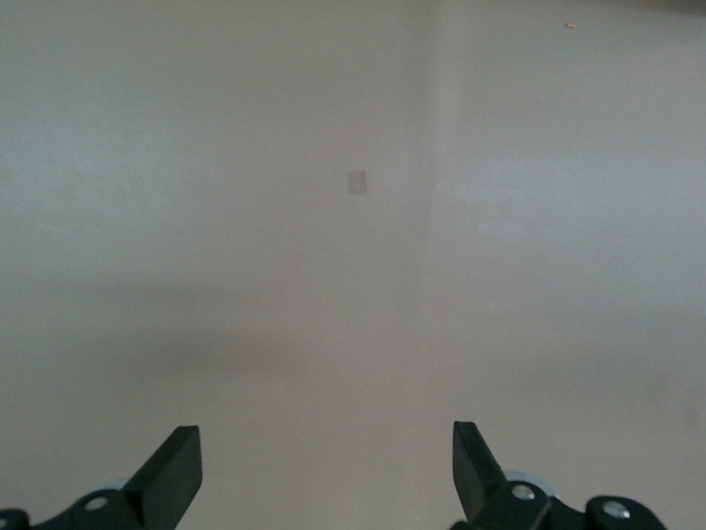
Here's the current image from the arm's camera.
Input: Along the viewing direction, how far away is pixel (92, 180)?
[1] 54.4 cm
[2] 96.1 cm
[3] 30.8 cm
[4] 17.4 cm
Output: 1
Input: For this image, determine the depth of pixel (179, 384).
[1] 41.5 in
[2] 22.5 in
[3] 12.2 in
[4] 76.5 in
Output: 2
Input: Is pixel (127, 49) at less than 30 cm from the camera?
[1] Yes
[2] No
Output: 2
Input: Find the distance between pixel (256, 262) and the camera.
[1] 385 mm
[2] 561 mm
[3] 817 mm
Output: 2
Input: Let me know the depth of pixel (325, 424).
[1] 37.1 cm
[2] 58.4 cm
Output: 2
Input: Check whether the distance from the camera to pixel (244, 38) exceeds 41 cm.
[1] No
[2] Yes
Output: 2
